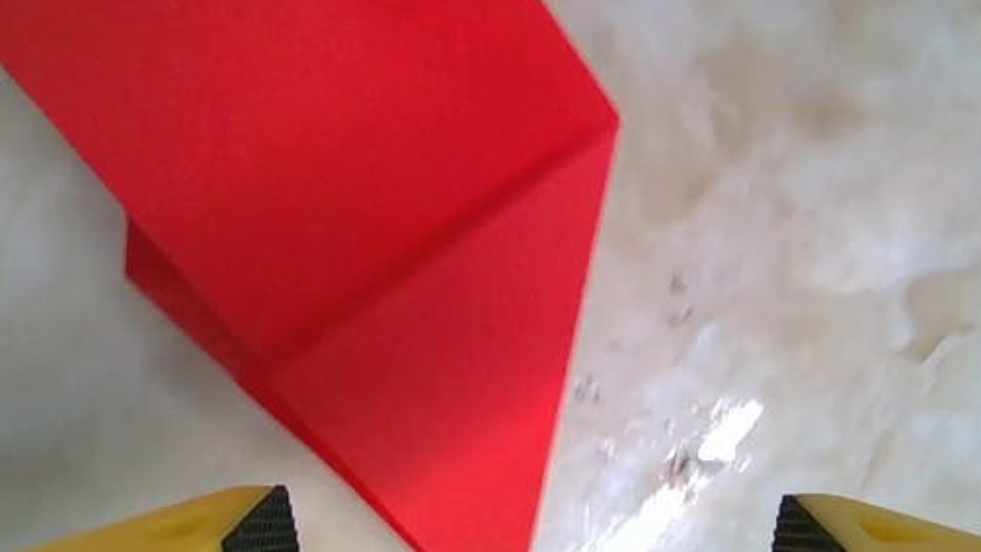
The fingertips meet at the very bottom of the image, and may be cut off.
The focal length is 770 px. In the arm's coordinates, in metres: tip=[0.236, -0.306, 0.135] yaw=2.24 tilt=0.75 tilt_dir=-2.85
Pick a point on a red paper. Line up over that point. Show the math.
Red paper: at (340, 119)
Spot straight below the gripper: (408, 483)
Offset right in the image ≈ -0.022 m
Offset up in the image ≈ 0.075 m
Image right, in the arm's axes = (cos(yaw), sin(yaw)) = (cos(2.24), sin(2.24)) = (-0.620, 0.784)
Image up, in the arm's axes = (-sin(yaw), cos(yaw)) = (-0.784, -0.620)
Move = offset right * image right + offset up * image up = -0.022 * (-0.620, 0.784) + 0.075 * (-0.784, -0.620) = (-0.045, -0.064) m
Target = tip + move = (0.236, -0.306) + (-0.045, -0.064) = (0.191, -0.370) m
Length of the move = sqrt((-0.045)^2 + (-0.064)^2) = 0.078 m
Already lined up (within 0.02 m)? 0.078 >= 0.02, so no
